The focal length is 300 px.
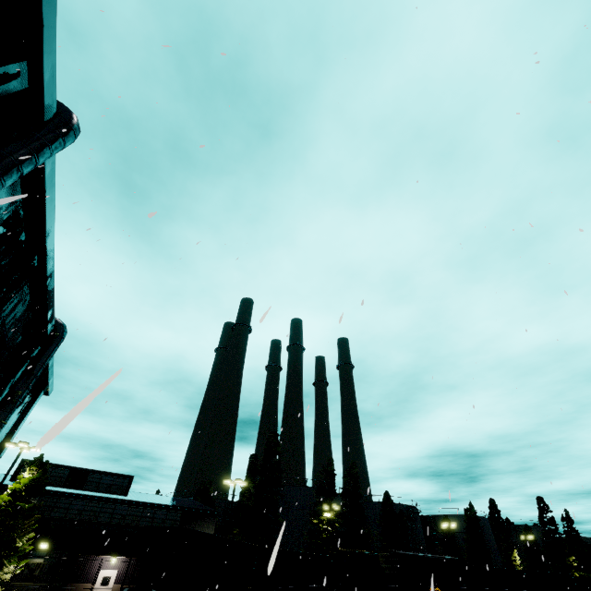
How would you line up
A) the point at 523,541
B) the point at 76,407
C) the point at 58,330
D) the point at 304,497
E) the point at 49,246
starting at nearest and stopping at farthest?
the point at 76,407 → the point at 49,246 → the point at 58,330 → the point at 304,497 → the point at 523,541

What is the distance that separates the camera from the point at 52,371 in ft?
89.6

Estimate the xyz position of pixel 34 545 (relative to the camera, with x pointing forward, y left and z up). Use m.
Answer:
(25.38, 22.40, -21.45)

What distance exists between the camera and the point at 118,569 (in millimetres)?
28453

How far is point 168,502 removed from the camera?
110ft

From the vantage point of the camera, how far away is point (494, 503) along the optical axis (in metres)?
74.1

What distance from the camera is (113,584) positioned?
27.8m

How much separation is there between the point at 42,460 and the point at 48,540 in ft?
23.5

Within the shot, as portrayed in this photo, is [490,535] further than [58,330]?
Yes

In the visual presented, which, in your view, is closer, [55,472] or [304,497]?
[55,472]

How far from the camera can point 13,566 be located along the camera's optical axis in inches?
955

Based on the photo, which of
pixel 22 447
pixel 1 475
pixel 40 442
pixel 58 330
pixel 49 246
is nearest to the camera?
pixel 40 442

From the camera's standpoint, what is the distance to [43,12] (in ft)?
30.5

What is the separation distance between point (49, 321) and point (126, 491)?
23.0 metres

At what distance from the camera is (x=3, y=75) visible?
942 centimetres

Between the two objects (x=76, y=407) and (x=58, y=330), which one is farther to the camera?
(x=58, y=330)

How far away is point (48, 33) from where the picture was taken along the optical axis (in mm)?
9844

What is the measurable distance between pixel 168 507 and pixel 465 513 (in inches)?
2335

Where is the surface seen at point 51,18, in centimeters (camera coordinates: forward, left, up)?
(967, 799, 908)

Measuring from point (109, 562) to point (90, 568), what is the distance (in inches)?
61.0

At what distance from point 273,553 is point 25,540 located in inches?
1375

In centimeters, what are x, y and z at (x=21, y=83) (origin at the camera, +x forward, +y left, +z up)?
(1036, 960, 743)

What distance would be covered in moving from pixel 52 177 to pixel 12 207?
7.36 ft
